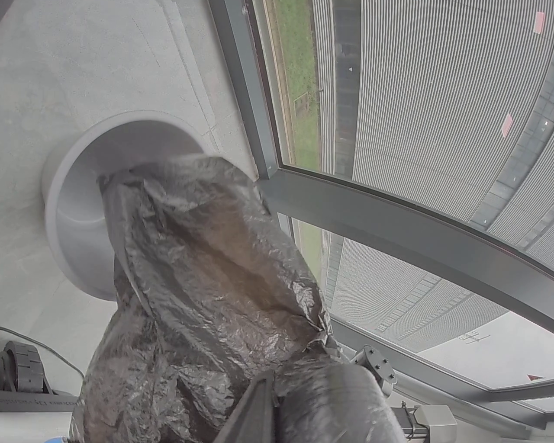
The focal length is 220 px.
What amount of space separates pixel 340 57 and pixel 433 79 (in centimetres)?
21.0

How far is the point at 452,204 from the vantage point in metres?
0.558

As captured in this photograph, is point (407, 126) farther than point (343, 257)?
No

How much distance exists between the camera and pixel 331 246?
1.033m

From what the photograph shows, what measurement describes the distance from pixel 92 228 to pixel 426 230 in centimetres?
81.0

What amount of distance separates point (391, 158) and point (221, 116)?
18.76 inches

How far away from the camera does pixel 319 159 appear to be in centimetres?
73.9

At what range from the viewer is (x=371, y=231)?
1.990ft

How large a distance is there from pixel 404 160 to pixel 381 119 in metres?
0.129

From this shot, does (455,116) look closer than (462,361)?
Yes

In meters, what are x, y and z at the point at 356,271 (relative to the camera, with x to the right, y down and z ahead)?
(0.397, 0.244, 1.064)

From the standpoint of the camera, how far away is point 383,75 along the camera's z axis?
1.457 ft

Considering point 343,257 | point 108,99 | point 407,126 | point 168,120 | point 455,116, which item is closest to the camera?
point 168,120

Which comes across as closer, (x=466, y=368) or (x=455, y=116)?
(x=455, y=116)

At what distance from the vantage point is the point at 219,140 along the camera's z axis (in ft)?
2.004

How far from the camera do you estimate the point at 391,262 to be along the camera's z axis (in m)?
0.870

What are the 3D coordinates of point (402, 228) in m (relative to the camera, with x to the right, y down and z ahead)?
(0.357, 0.011, 0.596)

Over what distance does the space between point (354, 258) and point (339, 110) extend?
651 millimetres

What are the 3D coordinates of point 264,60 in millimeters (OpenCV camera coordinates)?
(-32, -445, 560)

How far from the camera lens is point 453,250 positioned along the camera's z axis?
1.736ft

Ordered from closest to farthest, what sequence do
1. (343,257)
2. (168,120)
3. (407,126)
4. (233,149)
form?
(168,120) < (407,126) < (233,149) < (343,257)

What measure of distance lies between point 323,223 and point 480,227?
49.1 cm

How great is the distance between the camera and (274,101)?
2.143 ft
